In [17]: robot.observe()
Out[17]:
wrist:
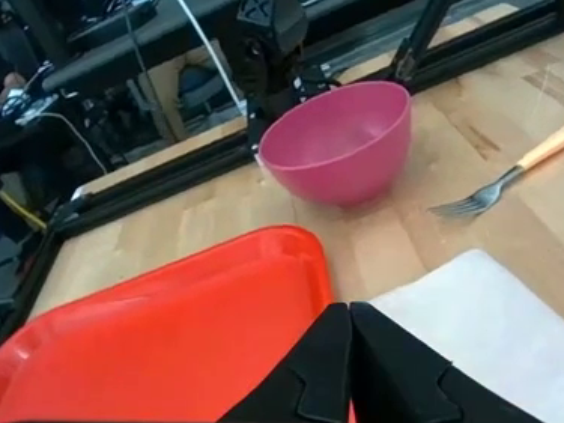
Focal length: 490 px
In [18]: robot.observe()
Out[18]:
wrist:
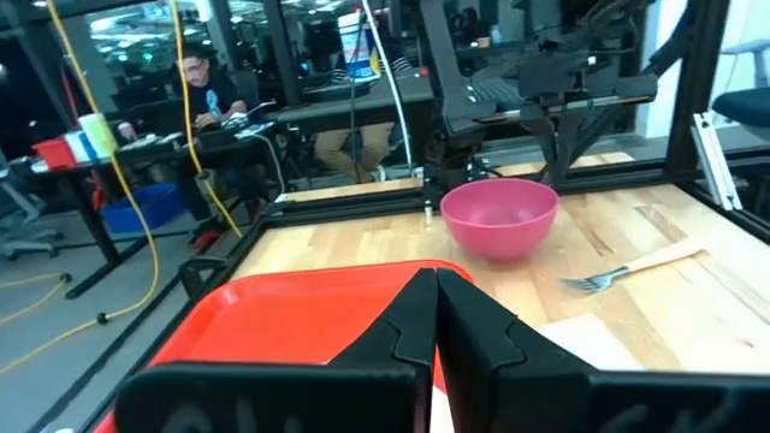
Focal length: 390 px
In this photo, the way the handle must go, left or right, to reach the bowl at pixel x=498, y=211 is left.
